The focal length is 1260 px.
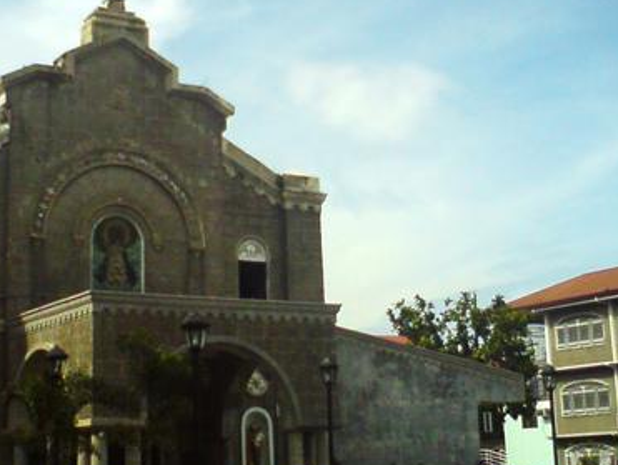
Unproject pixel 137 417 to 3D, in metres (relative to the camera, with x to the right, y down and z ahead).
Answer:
(-4.06, 4.35, 30.03)

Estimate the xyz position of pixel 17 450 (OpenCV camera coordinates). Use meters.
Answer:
(-7.79, 5.82, 33.90)

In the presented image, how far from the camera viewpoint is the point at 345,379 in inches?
1499

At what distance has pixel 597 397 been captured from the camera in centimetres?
5352

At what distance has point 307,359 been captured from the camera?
34153mm

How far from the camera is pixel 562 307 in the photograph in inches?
2165

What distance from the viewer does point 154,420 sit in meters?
29.9

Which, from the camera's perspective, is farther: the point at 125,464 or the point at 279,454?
the point at 279,454

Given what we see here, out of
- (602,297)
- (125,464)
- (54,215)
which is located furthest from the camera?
(602,297)

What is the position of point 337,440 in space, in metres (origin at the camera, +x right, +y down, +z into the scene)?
(0.82, 6.14, 37.99)

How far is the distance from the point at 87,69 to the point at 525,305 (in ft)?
85.7

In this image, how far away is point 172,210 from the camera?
1522 inches

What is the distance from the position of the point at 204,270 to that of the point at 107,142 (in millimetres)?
4904

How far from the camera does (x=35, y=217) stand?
3638 cm

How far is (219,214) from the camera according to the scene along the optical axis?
130 feet

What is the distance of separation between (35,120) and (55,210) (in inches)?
109

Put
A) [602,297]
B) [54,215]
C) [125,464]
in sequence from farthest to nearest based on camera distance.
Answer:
[602,297] → [54,215] → [125,464]

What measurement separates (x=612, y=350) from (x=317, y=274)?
1726 cm

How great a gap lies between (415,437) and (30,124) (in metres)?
15.0

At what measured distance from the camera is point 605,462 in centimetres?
5432

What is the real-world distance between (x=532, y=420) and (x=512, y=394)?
21.7 metres

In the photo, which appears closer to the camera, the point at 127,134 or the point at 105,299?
the point at 105,299
